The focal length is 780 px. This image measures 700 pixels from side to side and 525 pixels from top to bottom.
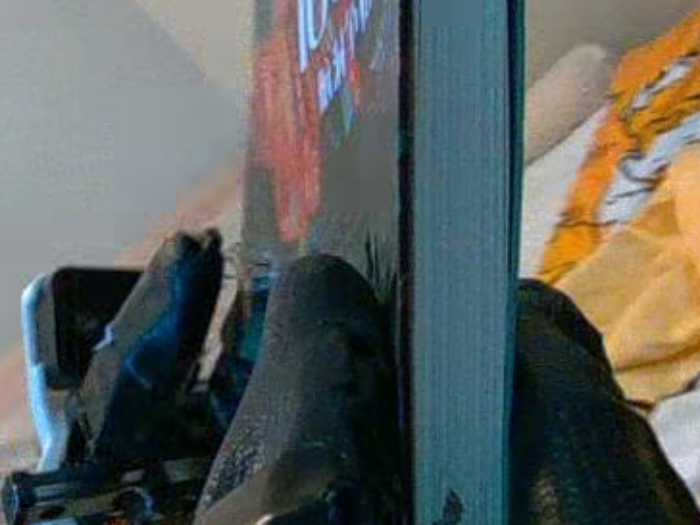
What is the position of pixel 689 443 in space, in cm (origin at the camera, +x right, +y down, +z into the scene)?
(17.1, 9.1, 39.3)

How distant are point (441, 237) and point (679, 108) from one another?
1042 millimetres

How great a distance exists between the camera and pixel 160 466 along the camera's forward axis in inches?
9.02

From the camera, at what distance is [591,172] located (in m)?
1.107

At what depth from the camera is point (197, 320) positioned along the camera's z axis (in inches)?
8.36

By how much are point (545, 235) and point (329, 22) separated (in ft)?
3.305

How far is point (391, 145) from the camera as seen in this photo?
7.3 centimetres

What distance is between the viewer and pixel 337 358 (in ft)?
0.234

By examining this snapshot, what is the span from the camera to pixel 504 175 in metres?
0.065

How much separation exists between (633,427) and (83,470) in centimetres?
18.8

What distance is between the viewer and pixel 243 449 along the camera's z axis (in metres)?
0.068

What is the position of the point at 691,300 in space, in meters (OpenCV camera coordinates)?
(0.230, 0.026, 0.522)

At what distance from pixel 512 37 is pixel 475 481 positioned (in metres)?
0.037

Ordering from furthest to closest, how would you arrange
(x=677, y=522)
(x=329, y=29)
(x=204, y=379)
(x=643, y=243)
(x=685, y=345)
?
(x=643, y=243) > (x=685, y=345) > (x=204, y=379) > (x=329, y=29) > (x=677, y=522)

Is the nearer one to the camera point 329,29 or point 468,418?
point 468,418

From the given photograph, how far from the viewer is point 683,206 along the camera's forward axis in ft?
1.713

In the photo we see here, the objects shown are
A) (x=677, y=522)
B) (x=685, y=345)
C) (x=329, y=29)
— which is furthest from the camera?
(x=685, y=345)

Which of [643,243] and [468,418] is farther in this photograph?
[643,243]

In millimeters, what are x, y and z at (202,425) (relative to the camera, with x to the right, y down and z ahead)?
(-45, 50, 239)

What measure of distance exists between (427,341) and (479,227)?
0.034 feet

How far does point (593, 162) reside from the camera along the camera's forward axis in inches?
44.52
